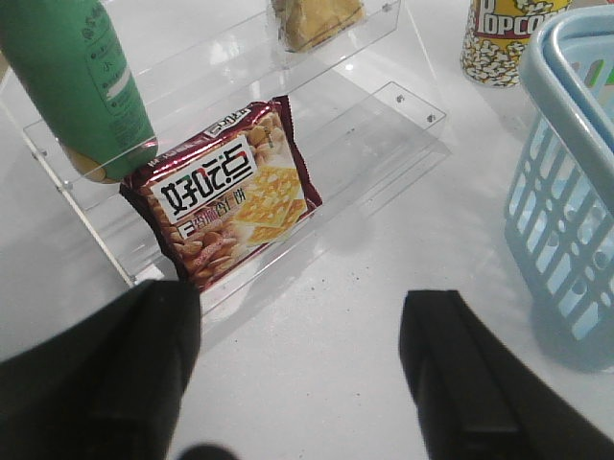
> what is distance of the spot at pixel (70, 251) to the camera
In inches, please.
17.5 in
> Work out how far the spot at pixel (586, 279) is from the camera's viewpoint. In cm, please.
31.9 cm
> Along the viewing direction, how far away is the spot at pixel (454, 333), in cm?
9.3 cm
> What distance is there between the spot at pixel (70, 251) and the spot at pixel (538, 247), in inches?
16.2 in
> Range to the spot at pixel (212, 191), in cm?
35.6 cm
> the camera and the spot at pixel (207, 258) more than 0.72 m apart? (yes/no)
no
